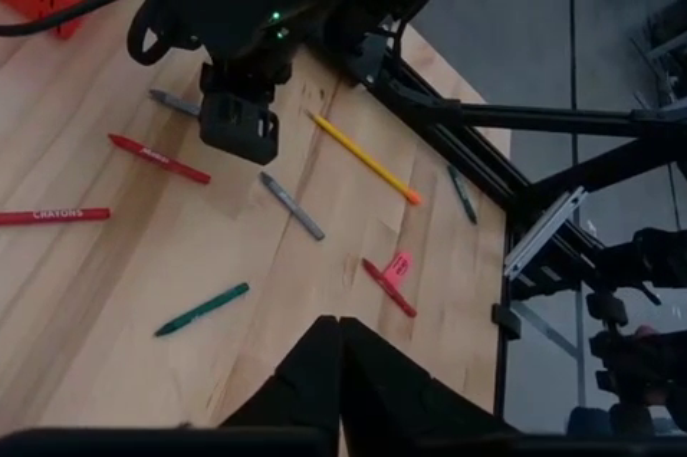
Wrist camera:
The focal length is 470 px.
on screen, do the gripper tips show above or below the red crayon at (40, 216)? Below.
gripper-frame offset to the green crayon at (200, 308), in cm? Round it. 9 centimeters to the left, then 10 centimeters down, then 24 centimeters forward.
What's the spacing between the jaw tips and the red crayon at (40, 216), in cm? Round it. 29 centimeters.
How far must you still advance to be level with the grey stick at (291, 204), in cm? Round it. 35 centimeters.
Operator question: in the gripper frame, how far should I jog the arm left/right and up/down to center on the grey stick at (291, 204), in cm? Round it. 2 centimeters to the left, then 5 centimeters down.
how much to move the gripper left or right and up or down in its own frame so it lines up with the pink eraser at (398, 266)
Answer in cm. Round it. 10 centimeters to the right, then 13 centimeters down.
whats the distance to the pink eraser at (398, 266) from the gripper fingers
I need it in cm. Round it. 42 centimeters.
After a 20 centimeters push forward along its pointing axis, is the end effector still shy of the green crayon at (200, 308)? Yes.
